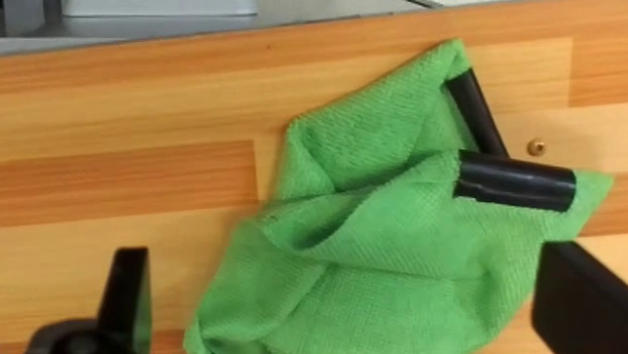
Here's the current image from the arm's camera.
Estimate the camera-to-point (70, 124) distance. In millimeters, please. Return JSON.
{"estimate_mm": 309}
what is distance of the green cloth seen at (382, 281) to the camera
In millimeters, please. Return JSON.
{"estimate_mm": 321}
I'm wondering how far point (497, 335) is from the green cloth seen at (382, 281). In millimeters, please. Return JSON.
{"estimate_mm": 74}
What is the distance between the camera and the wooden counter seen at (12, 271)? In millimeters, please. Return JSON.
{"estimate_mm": 328}
